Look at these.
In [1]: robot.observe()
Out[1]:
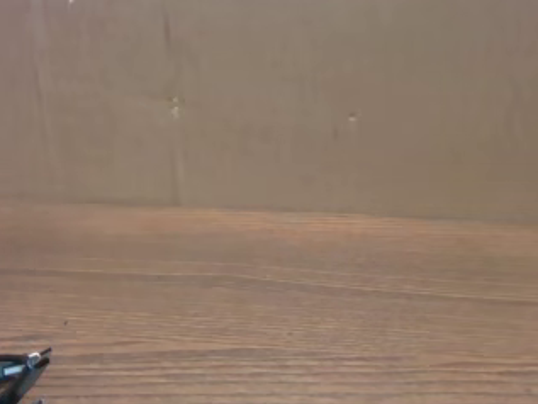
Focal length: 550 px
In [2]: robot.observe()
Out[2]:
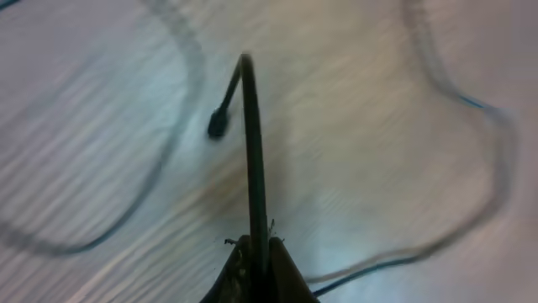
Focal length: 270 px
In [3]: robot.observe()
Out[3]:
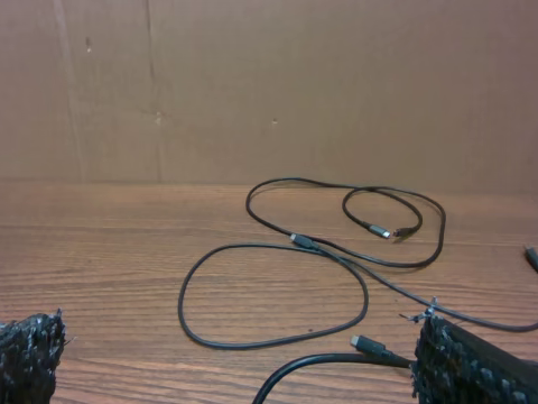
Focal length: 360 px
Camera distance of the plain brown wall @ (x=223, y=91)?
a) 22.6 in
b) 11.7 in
a
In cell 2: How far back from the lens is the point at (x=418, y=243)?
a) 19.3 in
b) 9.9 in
b
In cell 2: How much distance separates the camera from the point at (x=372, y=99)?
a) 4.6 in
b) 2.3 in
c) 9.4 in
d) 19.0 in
c
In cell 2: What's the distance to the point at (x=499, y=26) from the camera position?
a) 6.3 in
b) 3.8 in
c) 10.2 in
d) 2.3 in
c
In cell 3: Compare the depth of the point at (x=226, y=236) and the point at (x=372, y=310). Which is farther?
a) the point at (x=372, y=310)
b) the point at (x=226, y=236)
b
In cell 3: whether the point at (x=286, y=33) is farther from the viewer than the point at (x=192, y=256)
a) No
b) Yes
b
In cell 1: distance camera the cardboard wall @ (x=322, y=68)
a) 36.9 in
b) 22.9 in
b
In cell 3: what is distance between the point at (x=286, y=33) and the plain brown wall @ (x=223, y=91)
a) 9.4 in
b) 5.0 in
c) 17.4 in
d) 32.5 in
b
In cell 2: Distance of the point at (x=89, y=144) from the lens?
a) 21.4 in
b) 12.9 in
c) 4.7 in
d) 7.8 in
d
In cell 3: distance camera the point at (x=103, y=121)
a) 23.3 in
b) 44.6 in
a
